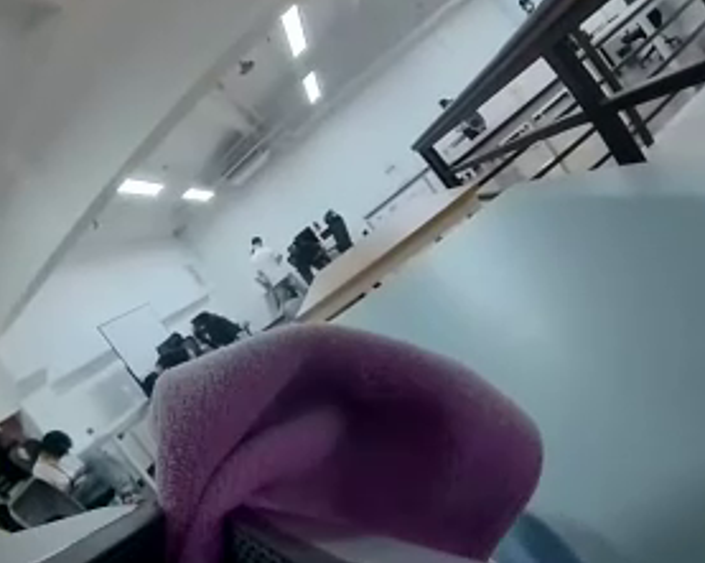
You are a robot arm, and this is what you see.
Q1. Tell me how far into the scene the spot at pixel (291,39) sits, measured from the camera. Round it. Write numbers in words.
A1. four hundred sixteen centimetres

Q2. Depth to the spot at pixel (24,360), please. Round it. Write numbers in words.
A2. two hundred sixty-three centimetres

Q3. closer one? the spot at pixel (240,174) / the spot at pixel (179,24)
A3. the spot at pixel (179,24)

Q4. What's the distance to the spot at pixel (13,72) from the camera position? Round it. Write numbers in words.
A4. two hundred two centimetres

Q5. closest to cam between the spot at pixel (215,210) and the spot at pixel (405,332)?
A5. the spot at pixel (405,332)

Q6. Determine the distance from the spot at pixel (215,210) to the spot at pixel (291,39). Round it. Write numbers in words.
A6. three hundred sixty-seven centimetres

